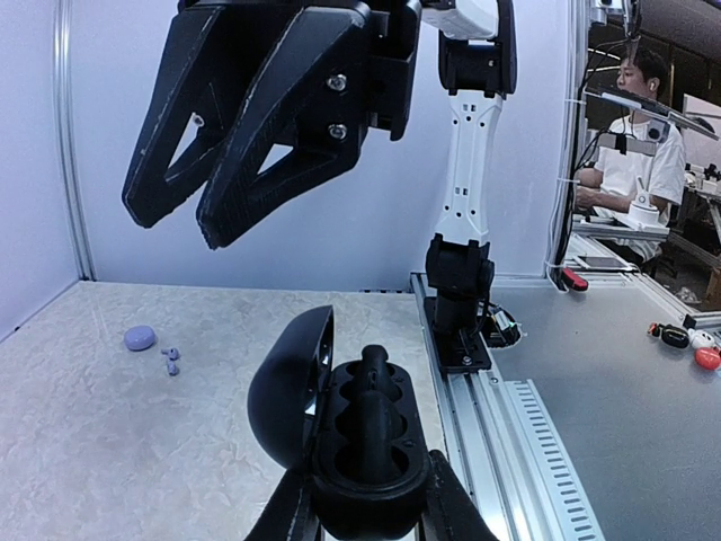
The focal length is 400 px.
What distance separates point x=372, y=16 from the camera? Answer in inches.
4.7 in.
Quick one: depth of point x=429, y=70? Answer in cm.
62.6 cm.
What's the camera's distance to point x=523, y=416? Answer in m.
0.406 m.
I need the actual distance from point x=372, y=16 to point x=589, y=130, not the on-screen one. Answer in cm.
69.0 cm.
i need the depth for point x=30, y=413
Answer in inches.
14.0 in.
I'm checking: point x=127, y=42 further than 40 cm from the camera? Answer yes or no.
Yes.
